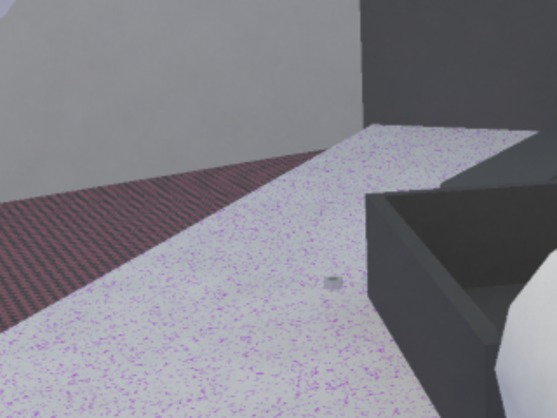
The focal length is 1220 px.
3D dist the spot at x=434, y=283 to the spot at x=430, y=239: 20 cm
camera distance the spot at x=430, y=239 minus the spot at x=434, y=283: 20 cm
closest to lens, the spot at x=352, y=281 or the spot at x=392, y=319: the spot at x=392, y=319
